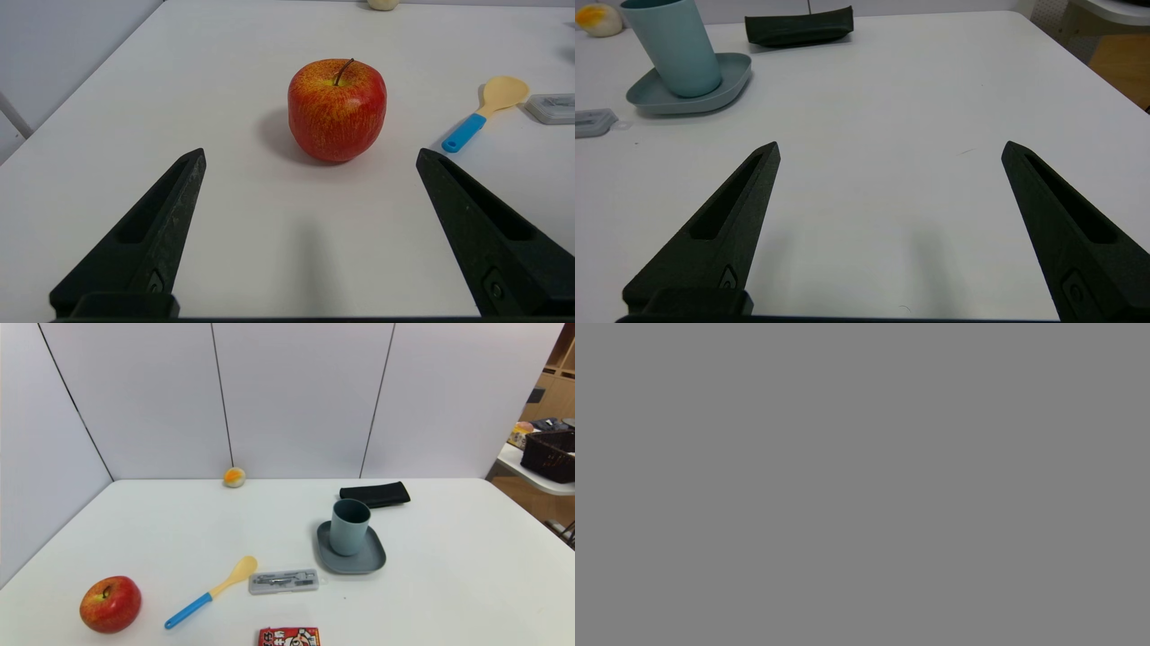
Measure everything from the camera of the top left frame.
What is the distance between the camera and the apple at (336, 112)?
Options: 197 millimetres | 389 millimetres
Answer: 197 millimetres
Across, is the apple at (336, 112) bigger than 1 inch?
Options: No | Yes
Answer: Yes
